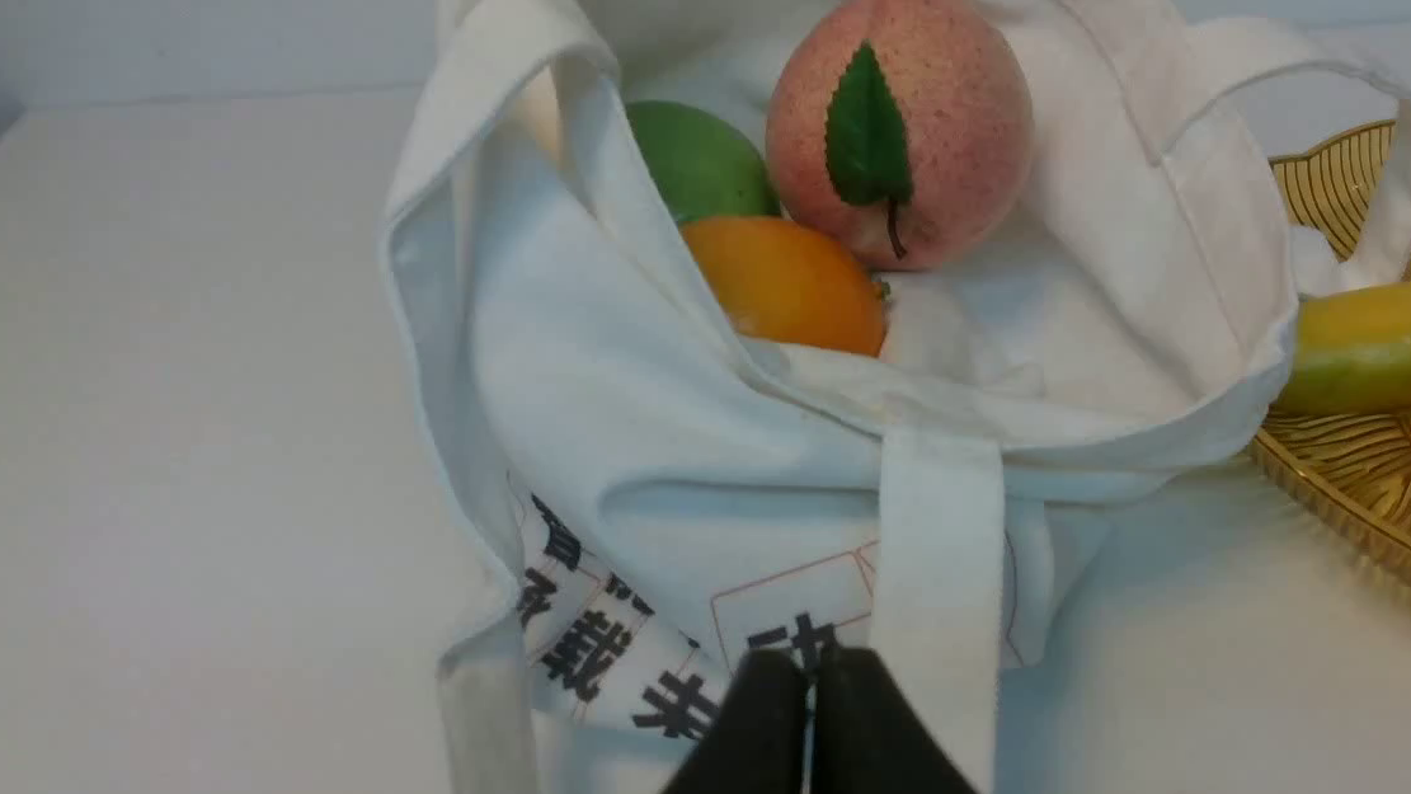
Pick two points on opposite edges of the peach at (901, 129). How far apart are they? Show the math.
True size ≈ 5.9 cm
Edges: (808, 224), (998, 33)
Size in the image = sqrt((998 - 808)^2 + (224 - 33)^2) = 269 px
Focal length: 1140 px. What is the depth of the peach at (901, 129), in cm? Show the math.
Depth = focal length * true size / size in the image = 1140 * 5.9 / 269 = 25.0 cm
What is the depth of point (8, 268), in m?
0.439
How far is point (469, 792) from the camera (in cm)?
21.4
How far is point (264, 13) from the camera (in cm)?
51.2
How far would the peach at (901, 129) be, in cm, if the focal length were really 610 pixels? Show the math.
Depth = focal length * true size / size in the image = 610 * 5.9 / 269 = 13.4 cm
